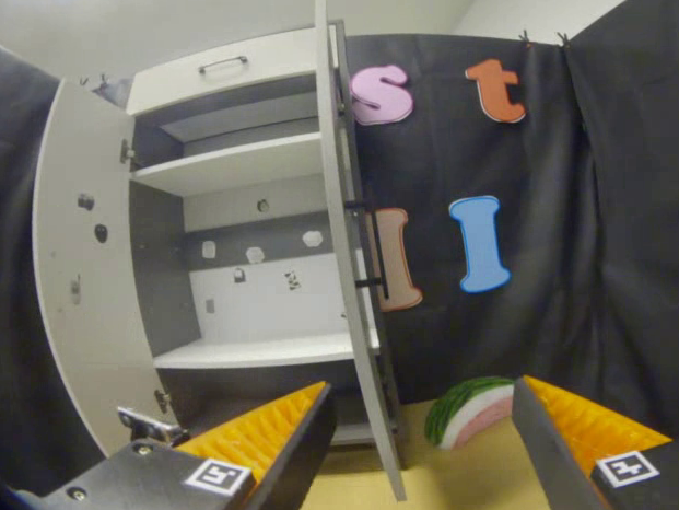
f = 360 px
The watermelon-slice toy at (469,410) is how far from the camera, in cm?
I'd estimate 70.0 centimetres.
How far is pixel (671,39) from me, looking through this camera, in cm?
I'd say 46.7 centimetres.
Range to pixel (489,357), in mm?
The camera is 976 millimetres from pixel (489,357).
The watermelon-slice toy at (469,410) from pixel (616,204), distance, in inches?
Close to 33.9 inches.
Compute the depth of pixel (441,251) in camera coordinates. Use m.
It's 0.979 metres away.
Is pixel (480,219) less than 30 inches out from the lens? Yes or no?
no
